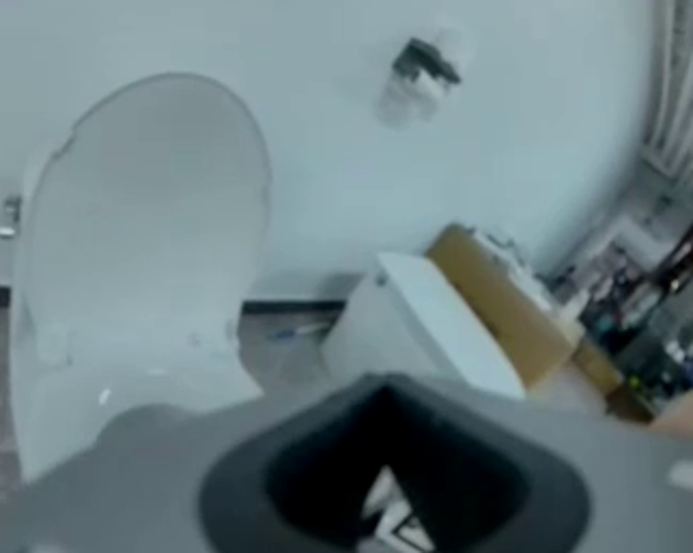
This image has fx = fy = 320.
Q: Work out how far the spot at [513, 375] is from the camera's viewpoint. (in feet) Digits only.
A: 3.4
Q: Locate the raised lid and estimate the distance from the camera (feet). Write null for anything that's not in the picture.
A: [145, 214], 1.3 ft
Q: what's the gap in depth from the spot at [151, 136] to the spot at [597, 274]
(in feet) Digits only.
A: 12.6
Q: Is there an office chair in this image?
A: No
